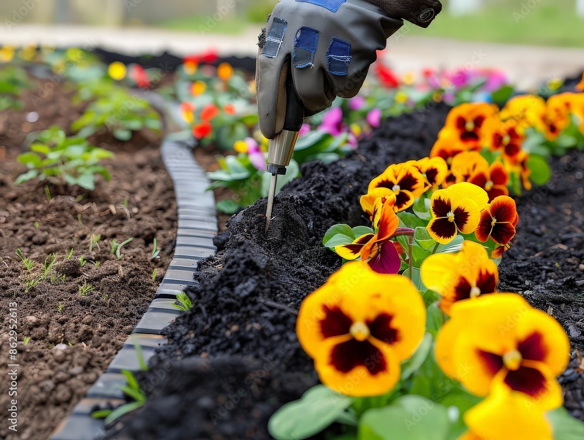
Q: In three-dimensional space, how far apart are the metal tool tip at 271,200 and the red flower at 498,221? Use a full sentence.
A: The metal tool tip at 271,200 and the red flower at 498,221 sit about 198 mm from each other.
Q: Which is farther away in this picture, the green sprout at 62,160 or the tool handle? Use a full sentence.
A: Out of the green sprout at 62,160 and the tool handle, the one further from the camera is the green sprout.
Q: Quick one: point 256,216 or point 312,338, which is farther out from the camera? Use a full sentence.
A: Looking at point 312,338 and point 256,216, the one further back is point 256,216.
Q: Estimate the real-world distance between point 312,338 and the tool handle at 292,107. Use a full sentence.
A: The direct distance between point 312,338 and the tool handle at 292,107 works out to 225 mm.
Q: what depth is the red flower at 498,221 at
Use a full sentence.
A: The camera is separated from the red flower at 498,221 by 670 mm.
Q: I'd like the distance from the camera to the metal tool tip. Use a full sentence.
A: The estimated depth of the metal tool tip from the camera is 717 mm.
